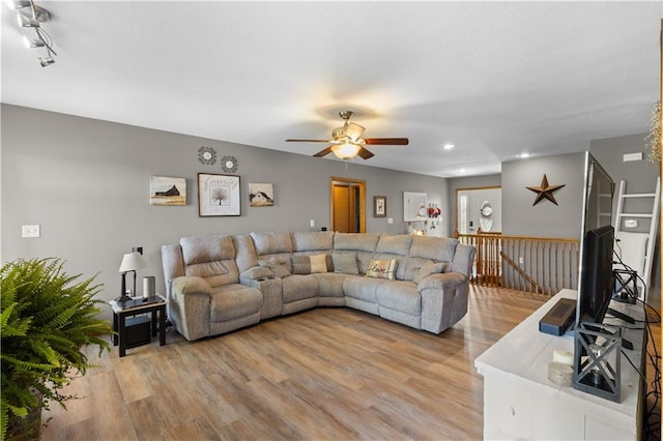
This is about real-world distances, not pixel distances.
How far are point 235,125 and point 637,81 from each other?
12.8 feet

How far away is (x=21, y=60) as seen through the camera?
209 cm

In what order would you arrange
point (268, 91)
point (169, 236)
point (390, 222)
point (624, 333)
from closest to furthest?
point (624, 333) → point (268, 91) → point (169, 236) → point (390, 222)

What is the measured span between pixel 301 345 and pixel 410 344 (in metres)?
1.12

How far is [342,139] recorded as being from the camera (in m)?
3.14

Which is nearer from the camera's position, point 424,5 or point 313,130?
point 424,5

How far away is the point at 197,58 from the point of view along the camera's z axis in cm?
208

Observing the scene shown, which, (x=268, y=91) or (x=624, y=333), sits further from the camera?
(x=268, y=91)

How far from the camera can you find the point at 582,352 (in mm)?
1050

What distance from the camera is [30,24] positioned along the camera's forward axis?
1.60 m

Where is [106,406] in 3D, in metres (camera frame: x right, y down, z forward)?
(-1.58, 1.31, 2.08)

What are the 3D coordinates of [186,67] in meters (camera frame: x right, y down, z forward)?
(-1.08, -1.14, 2.20)

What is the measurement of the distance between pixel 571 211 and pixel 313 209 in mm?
4743

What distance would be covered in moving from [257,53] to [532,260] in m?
5.97

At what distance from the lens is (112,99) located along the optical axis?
2.80 metres

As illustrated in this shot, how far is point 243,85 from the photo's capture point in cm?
252

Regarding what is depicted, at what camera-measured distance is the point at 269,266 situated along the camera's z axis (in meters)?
4.09

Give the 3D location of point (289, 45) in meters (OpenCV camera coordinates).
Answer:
(-0.27, -1.13, 1.91)

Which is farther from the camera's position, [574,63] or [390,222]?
[390,222]

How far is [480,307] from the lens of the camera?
419 cm

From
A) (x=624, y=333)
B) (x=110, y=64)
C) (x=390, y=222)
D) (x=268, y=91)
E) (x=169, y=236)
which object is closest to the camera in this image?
(x=624, y=333)

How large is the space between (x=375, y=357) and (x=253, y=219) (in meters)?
2.88

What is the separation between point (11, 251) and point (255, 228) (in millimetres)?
2668
